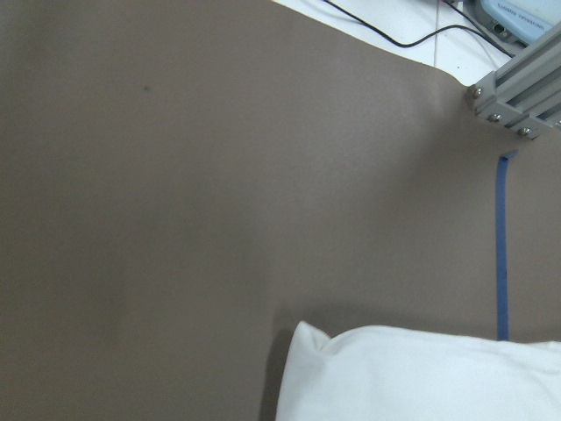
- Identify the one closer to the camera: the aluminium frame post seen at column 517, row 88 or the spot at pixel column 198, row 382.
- the spot at pixel column 198, row 382
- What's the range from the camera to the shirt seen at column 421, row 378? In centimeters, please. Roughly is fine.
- 25 cm
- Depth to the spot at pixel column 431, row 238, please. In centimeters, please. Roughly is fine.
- 28 cm
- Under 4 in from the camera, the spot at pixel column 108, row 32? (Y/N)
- N
